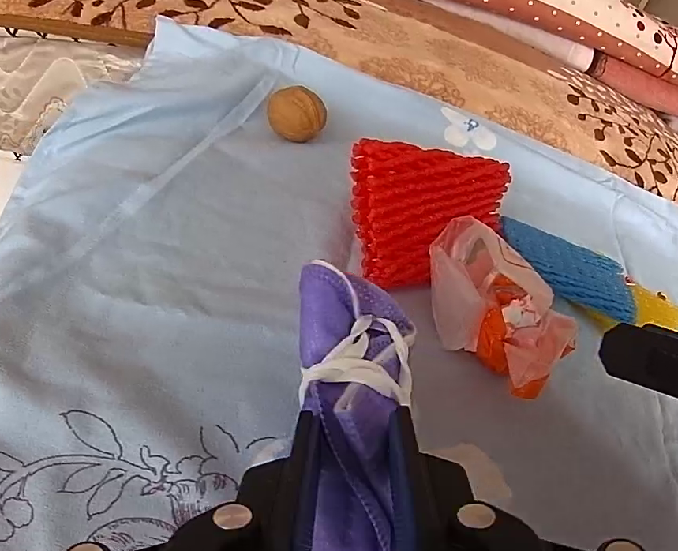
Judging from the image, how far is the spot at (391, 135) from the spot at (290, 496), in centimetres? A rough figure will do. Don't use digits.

Twenty-eight centimetres

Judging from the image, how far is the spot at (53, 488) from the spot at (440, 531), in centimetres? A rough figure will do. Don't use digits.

Eleven centimetres

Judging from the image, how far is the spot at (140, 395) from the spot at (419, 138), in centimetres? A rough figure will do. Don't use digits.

Twenty-six centimetres

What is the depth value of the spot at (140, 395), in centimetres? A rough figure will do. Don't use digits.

Fifteen centimetres

